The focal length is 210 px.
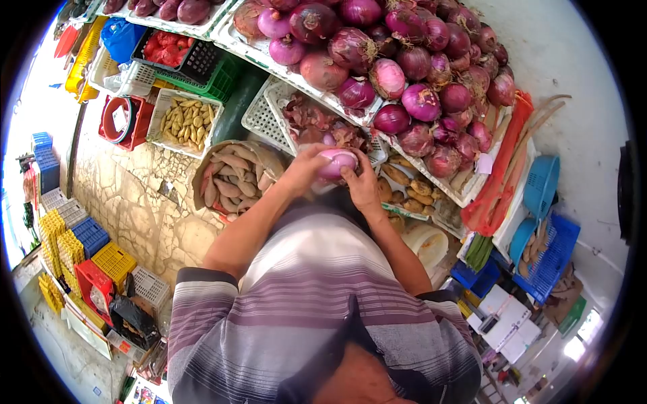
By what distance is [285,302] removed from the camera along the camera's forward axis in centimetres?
21.0

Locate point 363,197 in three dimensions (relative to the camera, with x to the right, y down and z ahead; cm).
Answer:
(9.7, 0.7, 44.3)

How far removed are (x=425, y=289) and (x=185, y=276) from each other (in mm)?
478

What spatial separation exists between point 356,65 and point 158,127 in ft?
4.24

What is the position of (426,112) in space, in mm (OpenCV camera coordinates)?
(229, -176, 373)

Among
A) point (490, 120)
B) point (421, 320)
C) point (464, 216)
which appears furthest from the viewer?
point (464, 216)

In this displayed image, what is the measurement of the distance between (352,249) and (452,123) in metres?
0.40

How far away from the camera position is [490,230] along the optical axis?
66.9 cm

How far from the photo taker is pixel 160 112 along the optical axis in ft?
3.08

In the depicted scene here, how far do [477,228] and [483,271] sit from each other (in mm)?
1503

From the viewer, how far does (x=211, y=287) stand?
0.873 feet

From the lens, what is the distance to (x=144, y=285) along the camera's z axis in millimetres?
1211

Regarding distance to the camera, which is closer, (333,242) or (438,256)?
(333,242)

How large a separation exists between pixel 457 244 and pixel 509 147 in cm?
147.7

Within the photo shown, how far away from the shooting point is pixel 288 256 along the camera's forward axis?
30.4 cm

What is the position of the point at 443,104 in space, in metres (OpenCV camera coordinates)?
(0.308, -0.224, 0.410)

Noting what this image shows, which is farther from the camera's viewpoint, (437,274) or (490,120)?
(437,274)

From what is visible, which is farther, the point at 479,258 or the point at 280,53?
the point at 479,258

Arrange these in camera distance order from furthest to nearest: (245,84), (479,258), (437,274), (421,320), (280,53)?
(437,274), (479,258), (245,84), (280,53), (421,320)

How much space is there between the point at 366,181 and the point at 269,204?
213mm

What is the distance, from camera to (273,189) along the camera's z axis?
1.429 ft

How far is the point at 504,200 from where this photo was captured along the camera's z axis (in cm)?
61.7

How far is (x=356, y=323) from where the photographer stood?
0.591ft
